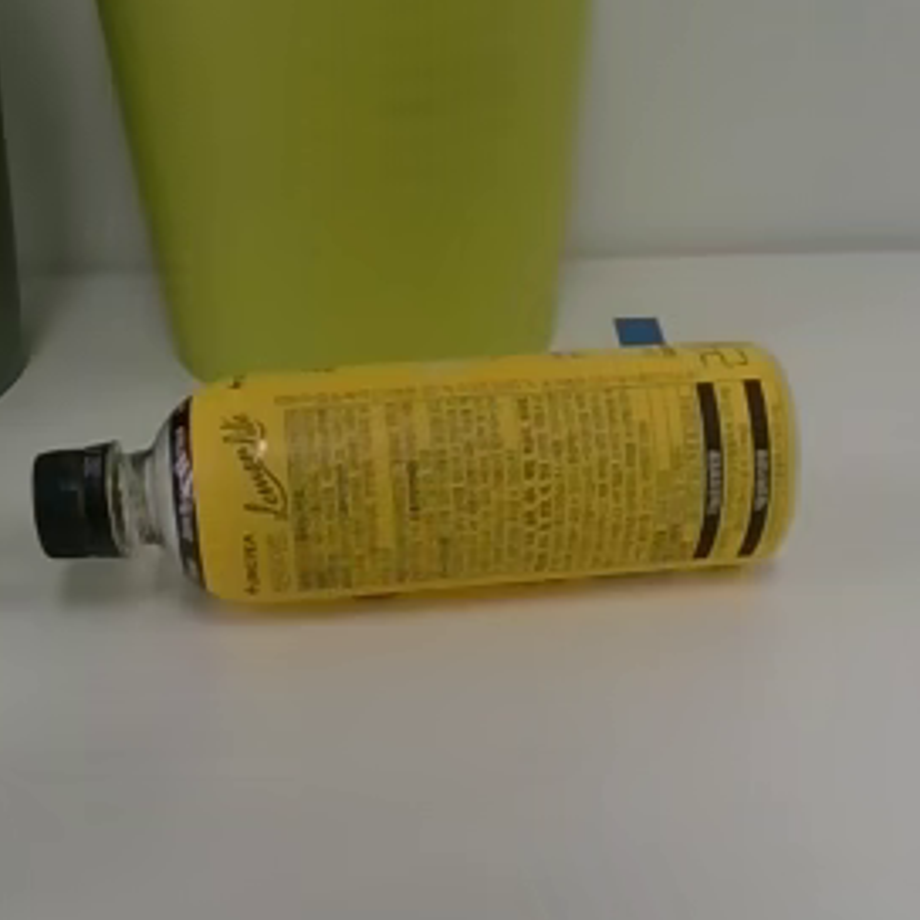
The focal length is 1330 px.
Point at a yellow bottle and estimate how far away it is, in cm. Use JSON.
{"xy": [468, 475], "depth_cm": 34.6}
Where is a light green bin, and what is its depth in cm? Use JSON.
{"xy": [336, 1], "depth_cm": 40.9}
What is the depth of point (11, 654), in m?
0.36
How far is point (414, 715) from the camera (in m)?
0.34
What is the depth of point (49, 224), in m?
0.60
